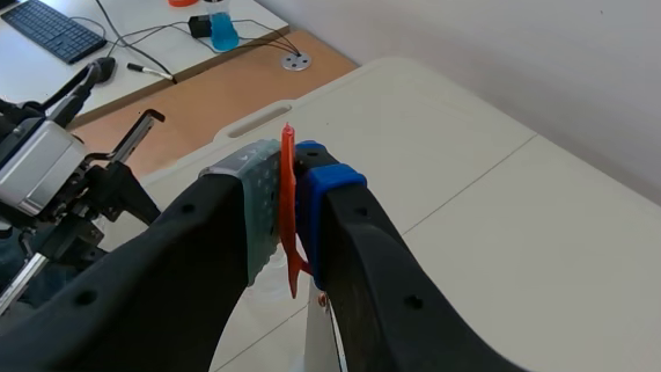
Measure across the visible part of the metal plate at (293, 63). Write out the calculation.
Real span ≈ 7.5 cm
Edges: (281, 62), (311, 62)
Apparent span = 311 - 281 = 30 px
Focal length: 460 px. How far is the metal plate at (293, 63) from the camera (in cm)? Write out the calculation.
Depth = focal length × real span / apparent span = 460 × 7.5 / 30 = 115.0 cm
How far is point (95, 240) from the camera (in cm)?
28.4
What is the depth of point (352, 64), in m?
1.11
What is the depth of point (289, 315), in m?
0.45
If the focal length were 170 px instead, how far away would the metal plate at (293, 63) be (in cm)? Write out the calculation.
Depth = focal length × real span / apparent span = 170 × 7.5 / 30 = 42.5 cm
